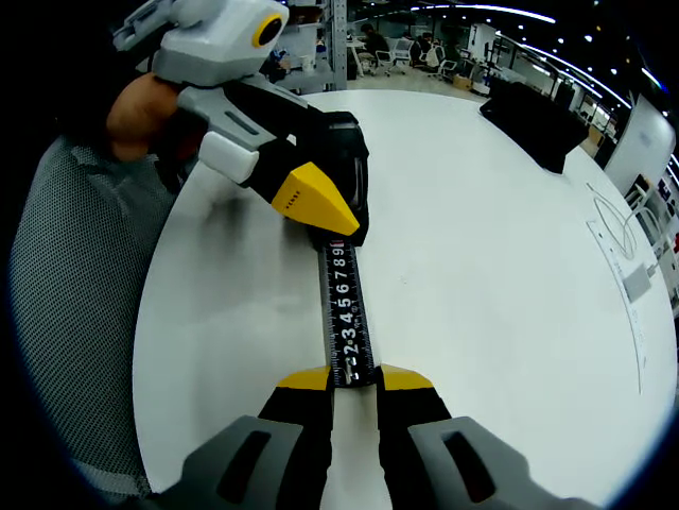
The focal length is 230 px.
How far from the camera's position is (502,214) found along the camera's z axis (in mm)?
194

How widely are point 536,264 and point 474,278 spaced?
83 millimetres

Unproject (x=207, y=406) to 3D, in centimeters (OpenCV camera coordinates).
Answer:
(-9.6, 9.8, 10.7)

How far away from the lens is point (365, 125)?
0.290 metres

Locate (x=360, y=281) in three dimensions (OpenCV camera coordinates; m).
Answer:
(0.008, 0.014, 0.157)

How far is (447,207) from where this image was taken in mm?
196

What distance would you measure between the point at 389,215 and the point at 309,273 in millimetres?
85

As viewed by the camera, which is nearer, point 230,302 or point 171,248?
point 230,302

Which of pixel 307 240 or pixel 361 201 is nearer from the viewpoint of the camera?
pixel 361 201

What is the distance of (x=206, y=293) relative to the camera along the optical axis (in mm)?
152

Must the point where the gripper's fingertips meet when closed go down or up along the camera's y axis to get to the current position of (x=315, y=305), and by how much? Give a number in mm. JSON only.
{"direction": "up", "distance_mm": 32}

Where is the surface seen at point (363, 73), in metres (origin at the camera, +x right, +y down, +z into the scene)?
(0.271, -3.459, 3.096)

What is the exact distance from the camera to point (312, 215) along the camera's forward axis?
0.123 meters

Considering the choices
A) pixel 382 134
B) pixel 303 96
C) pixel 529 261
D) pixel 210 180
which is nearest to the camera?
pixel 529 261

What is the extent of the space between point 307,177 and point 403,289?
0.316ft

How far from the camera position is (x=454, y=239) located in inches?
6.90

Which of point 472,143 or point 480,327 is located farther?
point 472,143

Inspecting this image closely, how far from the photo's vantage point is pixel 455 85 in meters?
2.899

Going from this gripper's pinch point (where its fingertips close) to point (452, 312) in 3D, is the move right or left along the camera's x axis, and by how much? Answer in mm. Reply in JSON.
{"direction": "right", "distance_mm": 68}

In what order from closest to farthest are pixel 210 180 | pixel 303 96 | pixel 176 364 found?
pixel 176 364 < pixel 210 180 < pixel 303 96

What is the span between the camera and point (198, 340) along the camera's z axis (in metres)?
0.132

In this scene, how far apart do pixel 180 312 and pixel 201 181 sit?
0.603ft

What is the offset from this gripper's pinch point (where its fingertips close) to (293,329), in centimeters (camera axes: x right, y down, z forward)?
(-4.0, -1.7, 1.3)

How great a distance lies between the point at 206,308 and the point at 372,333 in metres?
0.125

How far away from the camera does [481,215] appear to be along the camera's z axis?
19.1 centimetres

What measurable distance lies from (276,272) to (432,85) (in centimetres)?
428.9

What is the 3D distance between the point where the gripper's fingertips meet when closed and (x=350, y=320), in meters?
0.028
